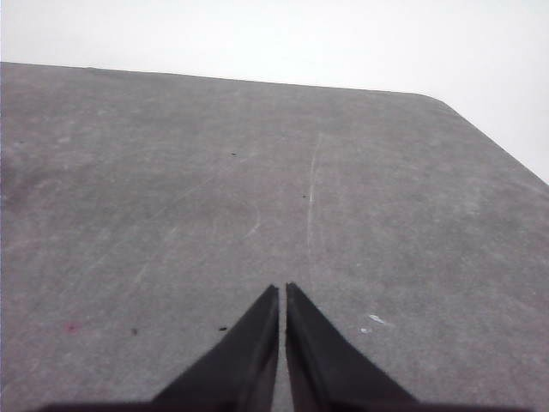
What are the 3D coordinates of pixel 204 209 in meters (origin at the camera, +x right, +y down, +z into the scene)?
(-0.070, 0.004, 0.349)

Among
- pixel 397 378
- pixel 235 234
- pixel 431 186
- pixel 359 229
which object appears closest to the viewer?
pixel 397 378

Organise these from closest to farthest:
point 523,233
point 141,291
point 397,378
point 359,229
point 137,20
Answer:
point 397,378 < point 141,291 < point 359,229 < point 523,233 < point 137,20

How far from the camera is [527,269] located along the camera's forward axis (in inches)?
12.94

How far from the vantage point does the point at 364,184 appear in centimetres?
41.8

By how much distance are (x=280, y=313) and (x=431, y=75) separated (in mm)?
608

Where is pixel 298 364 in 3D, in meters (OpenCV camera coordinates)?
(0.004, 0.038, 0.092)

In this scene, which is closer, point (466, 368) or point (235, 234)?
point (466, 368)

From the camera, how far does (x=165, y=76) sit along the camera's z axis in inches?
25.80

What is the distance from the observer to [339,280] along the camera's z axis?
0.959ft

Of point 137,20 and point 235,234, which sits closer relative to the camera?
point 235,234

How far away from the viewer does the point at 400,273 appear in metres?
0.306

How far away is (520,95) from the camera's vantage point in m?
0.709

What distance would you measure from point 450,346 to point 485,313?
0.159 ft

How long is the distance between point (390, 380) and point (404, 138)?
50.8 centimetres

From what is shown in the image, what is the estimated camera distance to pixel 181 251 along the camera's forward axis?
300 millimetres

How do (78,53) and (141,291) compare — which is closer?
(141,291)

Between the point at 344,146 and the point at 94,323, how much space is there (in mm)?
356

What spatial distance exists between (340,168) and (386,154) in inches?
3.17

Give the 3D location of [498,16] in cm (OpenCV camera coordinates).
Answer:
(35.8, -31.0, 64.1)

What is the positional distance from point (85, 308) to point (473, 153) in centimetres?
49.0

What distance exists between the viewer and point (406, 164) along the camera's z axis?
473 mm

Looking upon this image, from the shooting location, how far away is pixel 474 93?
28.02 inches
